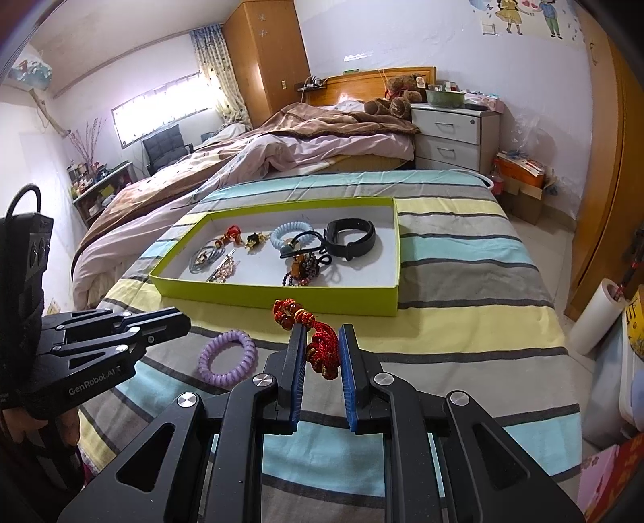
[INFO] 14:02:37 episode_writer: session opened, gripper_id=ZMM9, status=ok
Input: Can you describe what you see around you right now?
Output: I'm in a bedroom, looking over a bed or similar surface covered with a striped cloth in blue, yellow and grey, with a shallow green-edged box of bracelets and hair ties on it. My gripper jaws are in front, with a red braided item between their tips and a purple coiled band lying nearby. Behind are an unmade bed with a teddy bear, a grey-white set of drawers, a wooden wardrobe and a bright window.
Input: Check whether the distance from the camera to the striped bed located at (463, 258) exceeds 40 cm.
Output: No.
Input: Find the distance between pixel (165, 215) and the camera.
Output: The camera is 65.4 cm from pixel (165, 215).
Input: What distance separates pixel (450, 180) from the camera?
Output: The camera is 36.1 cm from pixel (450, 180).
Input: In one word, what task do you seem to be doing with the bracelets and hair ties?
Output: Sorting
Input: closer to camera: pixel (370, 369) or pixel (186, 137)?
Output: Pixel (370, 369), I think.
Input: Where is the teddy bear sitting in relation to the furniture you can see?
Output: On the unmade bed, beside the drawers
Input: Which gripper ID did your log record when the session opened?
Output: The log recorded the gripper ID as ZMM9.
